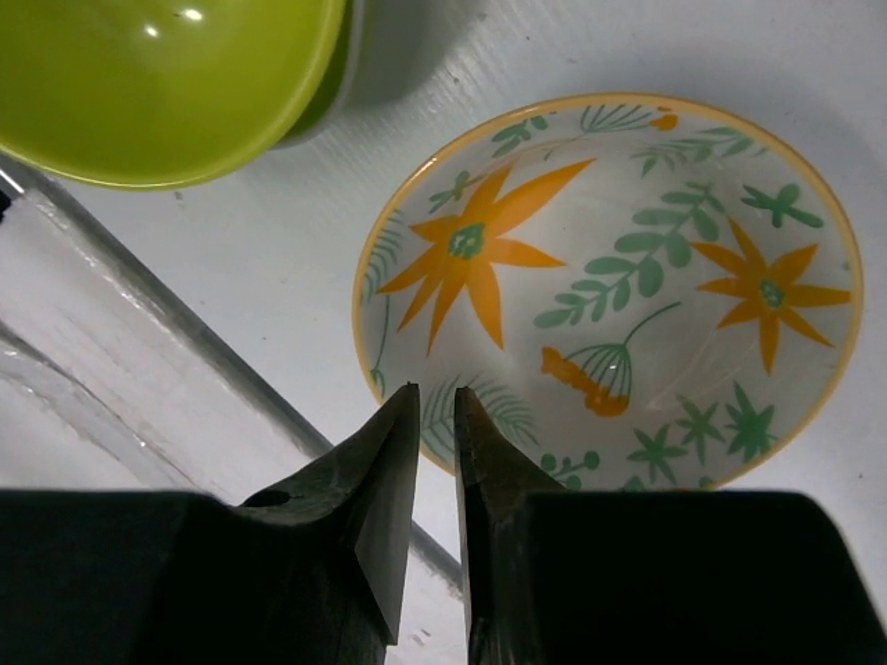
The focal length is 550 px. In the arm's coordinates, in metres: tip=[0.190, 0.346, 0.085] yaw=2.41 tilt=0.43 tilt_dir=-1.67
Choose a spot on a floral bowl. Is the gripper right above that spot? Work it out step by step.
Floral bowl: at (624, 263)
Spot straight below the gripper: (466, 335)
Offset right in the image ≈ 0.046 m
Offset up in the image ≈ 0.022 m
Image right, in the arm's axes = (cos(yaw), sin(yaw)) = (cos(2.41), sin(2.41)) = (-0.744, 0.668)
Image up, in the arm's axes = (-sin(yaw), cos(yaw)) = (-0.668, -0.744)
Move = offset right * image right + offset up * image up = 0.046 * (-0.744, 0.668) + 0.022 * (-0.668, -0.744) = (-0.049, 0.014) m
Goal = tip + move = (0.190, 0.346) + (-0.049, 0.014) = (0.141, 0.360) m
Length of the move = sqrt((-0.049)^2 + 0.014^2) = 0.051 m
Lined up (within 0.02 m)? 0.051 >= 0.02, so no
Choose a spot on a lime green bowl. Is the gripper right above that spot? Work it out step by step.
Lime green bowl: at (136, 93)
Spot straight below the gripper: (466, 335)
Offset right in the image ≈ -0.095 m
Offset up in the image ≈ 0.072 m
Image right, in the arm's axes = (cos(yaw), sin(yaw)) = (cos(2.41), sin(2.41)) = (-0.744, 0.668)
Image up, in the arm's axes = (-sin(yaw), cos(yaw)) = (-0.668, -0.744)
Move = offset right * image right + offset up * image up = -0.095 * (-0.744, 0.668) + 0.072 * (-0.668, -0.744) = (0.023, -0.117) m
Goal = tip + move = (0.190, 0.346) + (0.023, -0.117) = (0.213, 0.229) m
Length of the move = sqrt(0.023^2 + (-0.117)^2) = 0.119 m
Lined up (within 0.02 m)? 0.119 >= 0.02, so no
